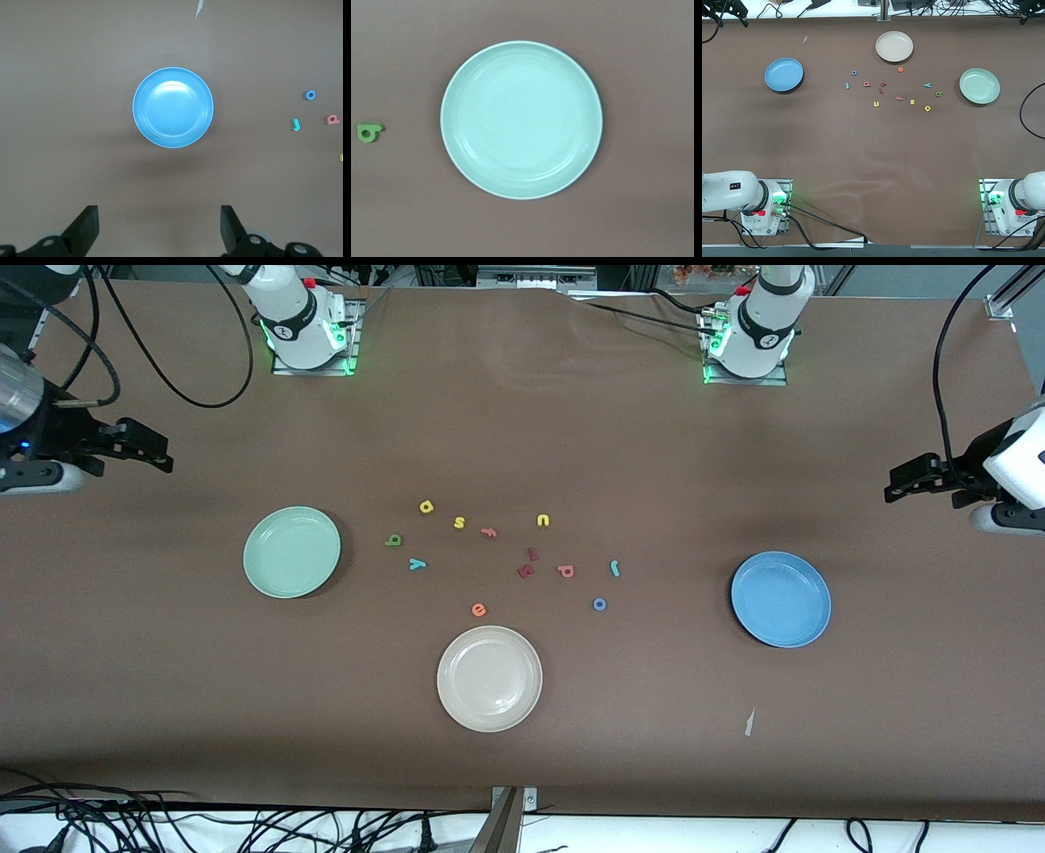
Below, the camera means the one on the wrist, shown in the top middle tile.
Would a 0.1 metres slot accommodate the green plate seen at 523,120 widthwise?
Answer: no
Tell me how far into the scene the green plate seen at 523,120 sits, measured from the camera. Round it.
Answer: 55 centimetres
